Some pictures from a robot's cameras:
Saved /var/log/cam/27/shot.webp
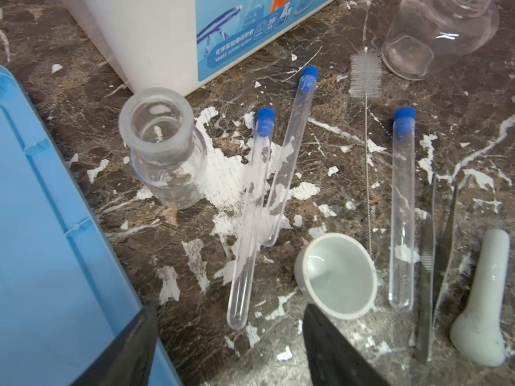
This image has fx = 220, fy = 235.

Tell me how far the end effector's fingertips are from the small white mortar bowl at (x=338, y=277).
89 mm
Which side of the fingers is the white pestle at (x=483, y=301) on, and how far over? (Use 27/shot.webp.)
176 mm right
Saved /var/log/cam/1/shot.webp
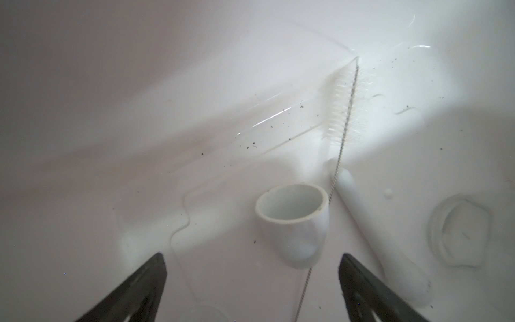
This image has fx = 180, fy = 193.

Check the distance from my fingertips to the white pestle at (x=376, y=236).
97 mm
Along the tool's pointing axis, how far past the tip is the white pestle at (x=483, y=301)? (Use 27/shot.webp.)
38 mm
